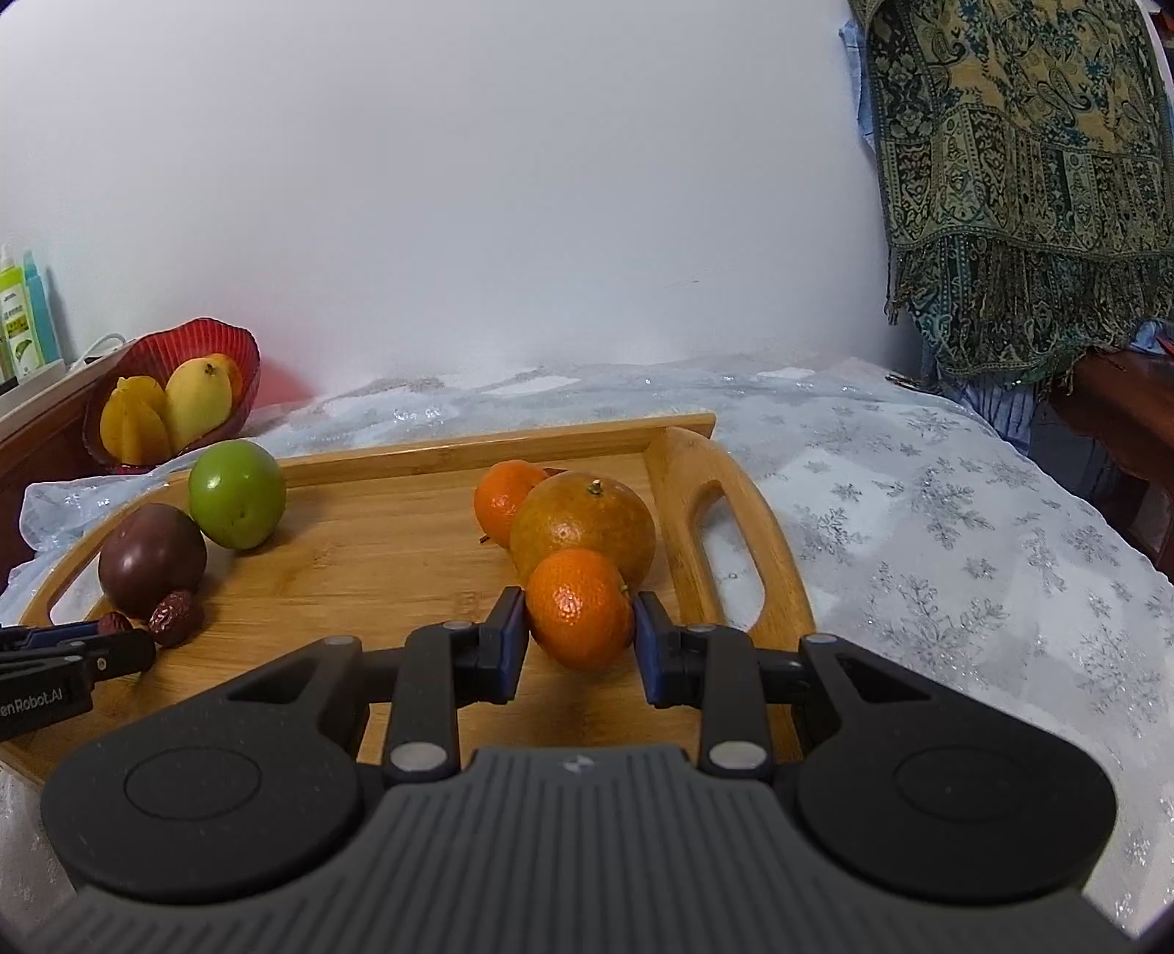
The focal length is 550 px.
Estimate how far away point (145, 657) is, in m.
0.174
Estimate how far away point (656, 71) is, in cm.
45.3
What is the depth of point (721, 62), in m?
0.445
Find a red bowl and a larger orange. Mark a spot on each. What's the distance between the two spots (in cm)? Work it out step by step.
Red bowl: at (156, 356), depth ≈ 49.2 cm
Larger orange: at (577, 594), depth ≈ 13.0 cm
Offset in the image plane ≈ 52.9 cm
Depth offset = 49.2 − 13.0 = 36.2 cm
Straight-line distance = √(offset in the image plane² + depth offset²) = √(52.9² + 36.2²) = 64.1 cm
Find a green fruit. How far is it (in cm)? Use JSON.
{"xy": [234, 485], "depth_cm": 23.6}
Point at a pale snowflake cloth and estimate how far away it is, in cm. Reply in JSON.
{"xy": [939, 551], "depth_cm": 21.9}
